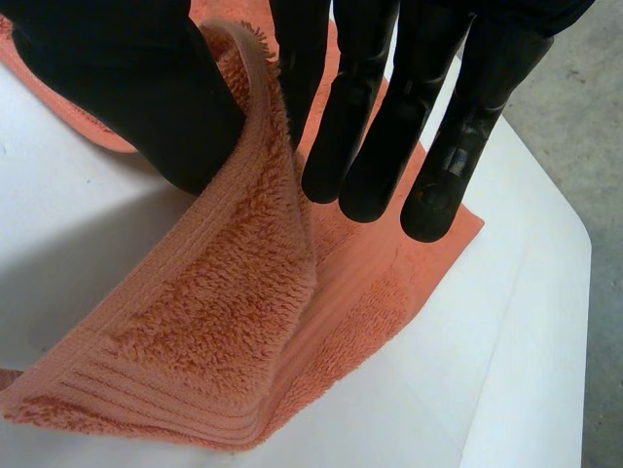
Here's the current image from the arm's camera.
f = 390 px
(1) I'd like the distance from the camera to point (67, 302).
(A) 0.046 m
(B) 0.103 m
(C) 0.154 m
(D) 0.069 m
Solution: (C) 0.154 m
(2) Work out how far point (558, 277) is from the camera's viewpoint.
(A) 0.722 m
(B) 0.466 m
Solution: (B) 0.466 m
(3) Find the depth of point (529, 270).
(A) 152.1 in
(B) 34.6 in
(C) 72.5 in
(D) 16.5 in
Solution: (D) 16.5 in
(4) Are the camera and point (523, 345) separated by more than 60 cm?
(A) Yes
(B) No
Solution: (B) No
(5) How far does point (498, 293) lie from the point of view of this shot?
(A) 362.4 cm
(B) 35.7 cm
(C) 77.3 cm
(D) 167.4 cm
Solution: (B) 35.7 cm
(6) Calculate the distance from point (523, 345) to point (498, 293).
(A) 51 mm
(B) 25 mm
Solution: (A) 51 mm
